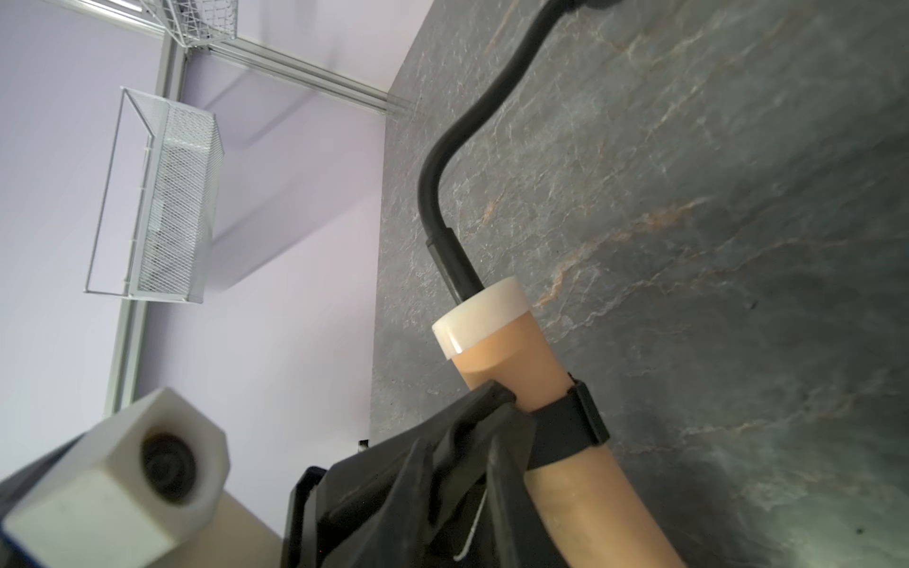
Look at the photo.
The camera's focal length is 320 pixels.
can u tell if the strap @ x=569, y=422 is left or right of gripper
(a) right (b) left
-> a
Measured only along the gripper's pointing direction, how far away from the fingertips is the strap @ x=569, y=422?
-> 16mm
